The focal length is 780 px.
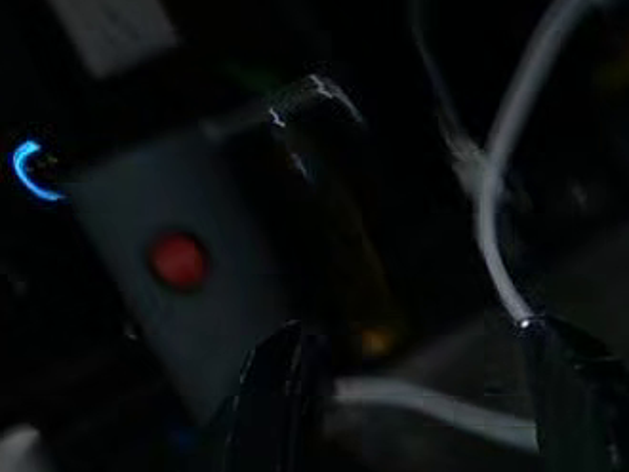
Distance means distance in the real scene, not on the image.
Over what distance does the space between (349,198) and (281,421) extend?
609mm

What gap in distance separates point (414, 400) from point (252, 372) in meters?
0.551

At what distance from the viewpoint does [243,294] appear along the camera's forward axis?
60.5 cm

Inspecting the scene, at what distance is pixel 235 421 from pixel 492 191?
1.834 feet

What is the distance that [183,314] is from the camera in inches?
23.57

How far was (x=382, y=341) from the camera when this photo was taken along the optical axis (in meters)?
0.702

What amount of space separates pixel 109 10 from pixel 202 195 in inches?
8.74

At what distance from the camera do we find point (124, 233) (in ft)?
1.955

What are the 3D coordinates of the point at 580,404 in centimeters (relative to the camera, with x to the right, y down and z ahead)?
(3.0, 1.9, 8.6)

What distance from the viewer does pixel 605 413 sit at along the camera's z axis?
0.265ft

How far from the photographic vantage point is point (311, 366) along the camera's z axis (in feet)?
0.314

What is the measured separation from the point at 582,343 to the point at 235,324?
1.705 feet

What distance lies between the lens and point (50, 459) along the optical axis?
62.7 centimetres

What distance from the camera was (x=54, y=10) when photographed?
2.274 ft

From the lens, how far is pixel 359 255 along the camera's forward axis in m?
0.693

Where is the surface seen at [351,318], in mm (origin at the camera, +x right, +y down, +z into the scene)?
(34, 75, 707)

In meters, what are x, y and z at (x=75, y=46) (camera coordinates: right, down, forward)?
(-0.211, -0.168, 0.698)

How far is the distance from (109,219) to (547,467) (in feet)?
1.765
